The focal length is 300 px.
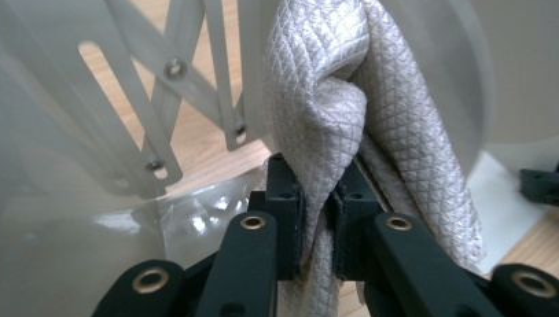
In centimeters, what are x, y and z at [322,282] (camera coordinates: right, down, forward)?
(1.2, 3.4, 8.1)

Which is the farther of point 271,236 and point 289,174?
point 289,174

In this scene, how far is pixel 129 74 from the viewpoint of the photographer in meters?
0.13

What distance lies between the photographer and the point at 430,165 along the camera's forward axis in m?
0.09

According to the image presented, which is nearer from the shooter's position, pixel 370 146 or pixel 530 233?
pixel 370 146

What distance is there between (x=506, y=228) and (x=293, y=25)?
208 millimetres

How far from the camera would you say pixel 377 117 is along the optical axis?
9.1cm

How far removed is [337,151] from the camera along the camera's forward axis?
79 millimetres

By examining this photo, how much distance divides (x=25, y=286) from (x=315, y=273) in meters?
0.17

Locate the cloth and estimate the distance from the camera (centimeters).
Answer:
(345, 124), 7.7 centimeters

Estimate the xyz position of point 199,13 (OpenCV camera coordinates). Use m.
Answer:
(-0.034, -0.062, 0.126)

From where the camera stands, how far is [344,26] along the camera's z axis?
7.9 cm

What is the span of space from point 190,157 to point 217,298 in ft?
0.56

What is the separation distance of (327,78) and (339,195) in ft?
0.10

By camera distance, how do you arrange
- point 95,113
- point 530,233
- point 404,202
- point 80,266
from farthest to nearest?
point 530,233 > point 80,266 > point 95,113 > point 404,202

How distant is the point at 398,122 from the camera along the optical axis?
88mm

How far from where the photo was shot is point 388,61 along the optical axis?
0.08 meters

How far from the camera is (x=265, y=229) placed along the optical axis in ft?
0.22
